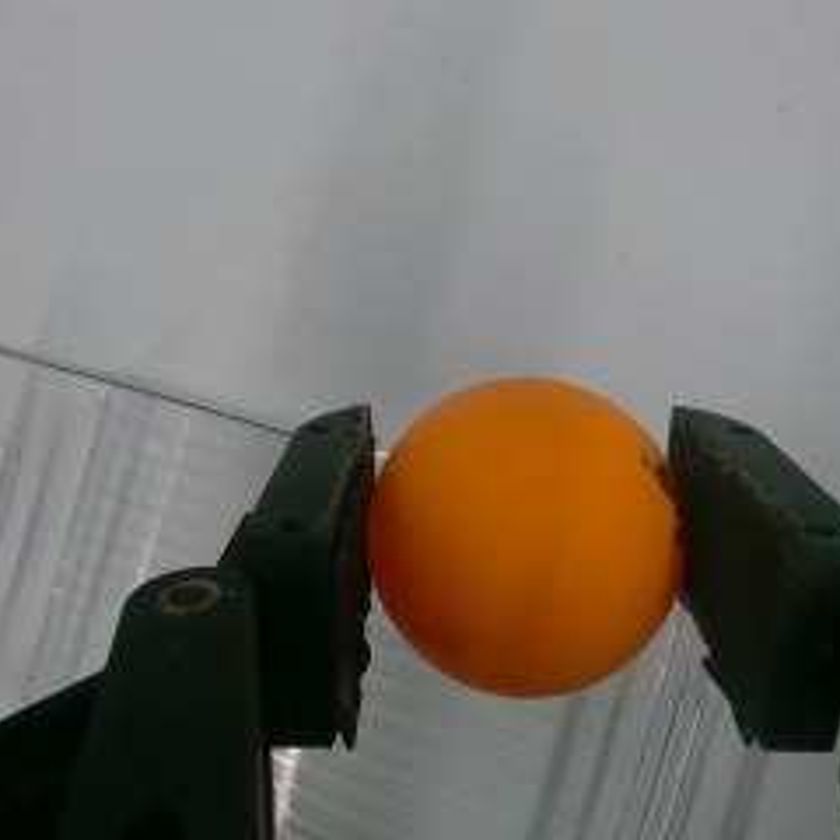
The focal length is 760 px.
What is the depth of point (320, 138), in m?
0.310
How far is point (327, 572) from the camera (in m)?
0.068
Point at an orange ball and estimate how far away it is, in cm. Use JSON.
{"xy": [523, 547], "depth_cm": 7.5}
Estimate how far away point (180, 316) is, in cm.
32.1
